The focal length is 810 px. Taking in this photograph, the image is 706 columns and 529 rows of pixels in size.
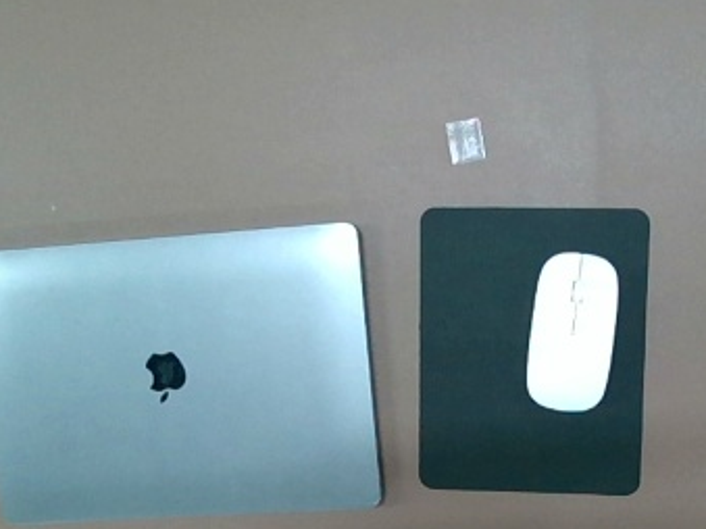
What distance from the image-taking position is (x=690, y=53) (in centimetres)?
54.9

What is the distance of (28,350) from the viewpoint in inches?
25.70

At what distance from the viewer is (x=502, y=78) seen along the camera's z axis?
57.9 cm

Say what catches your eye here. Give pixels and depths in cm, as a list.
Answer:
- laptop [171, 371]: 62.6 cm
- mouse [573, 330]: 56.8 cm
- small pale tag [465, 140]: 58.5 cm
- black mat [473, 413]: 58.5 cm

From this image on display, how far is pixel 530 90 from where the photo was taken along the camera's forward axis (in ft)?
1.89

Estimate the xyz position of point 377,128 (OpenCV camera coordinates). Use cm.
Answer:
(2.0, -9.7, 59.9)

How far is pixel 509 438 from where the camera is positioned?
579 millimetres

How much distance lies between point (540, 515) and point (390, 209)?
0.828 ft

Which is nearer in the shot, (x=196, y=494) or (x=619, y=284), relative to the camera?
(x=619, y=284)

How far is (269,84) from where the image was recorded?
2.025 feet

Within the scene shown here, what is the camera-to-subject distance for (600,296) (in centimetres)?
56.3

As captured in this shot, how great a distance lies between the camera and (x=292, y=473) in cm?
60.7

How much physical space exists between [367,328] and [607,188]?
0.657 ft

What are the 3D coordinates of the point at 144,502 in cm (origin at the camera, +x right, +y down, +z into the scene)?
(-16.0, 18.6, 63.6)

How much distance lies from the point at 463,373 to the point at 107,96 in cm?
33.4

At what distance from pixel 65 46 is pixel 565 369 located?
439 millimetres

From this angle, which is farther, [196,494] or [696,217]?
[196,494]
